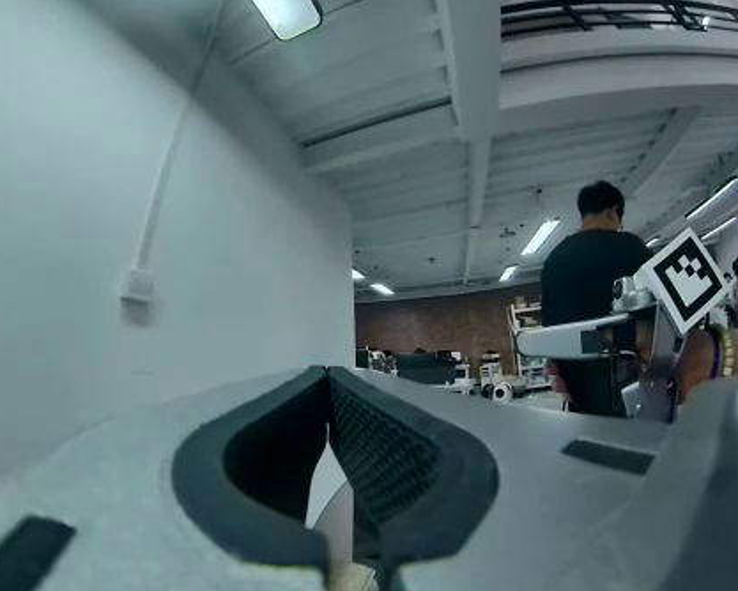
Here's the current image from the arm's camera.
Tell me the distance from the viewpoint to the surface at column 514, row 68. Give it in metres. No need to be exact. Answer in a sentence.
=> The range from the camera to the surface at column 514, row 68 is 1.24 metres.
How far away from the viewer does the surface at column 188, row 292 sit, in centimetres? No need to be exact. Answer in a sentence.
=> Relative to the camera, the surface at column 188, row 292 sits at a depth of 87 centimetres.
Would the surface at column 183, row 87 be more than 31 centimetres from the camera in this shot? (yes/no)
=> Yes.
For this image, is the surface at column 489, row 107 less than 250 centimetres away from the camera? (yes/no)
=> Yes.
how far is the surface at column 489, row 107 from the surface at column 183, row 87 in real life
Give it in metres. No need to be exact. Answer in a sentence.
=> The real-world distance between the surface at column 183, row 87 and the surface at column 489, row 107 is approximately 1.62 metres.
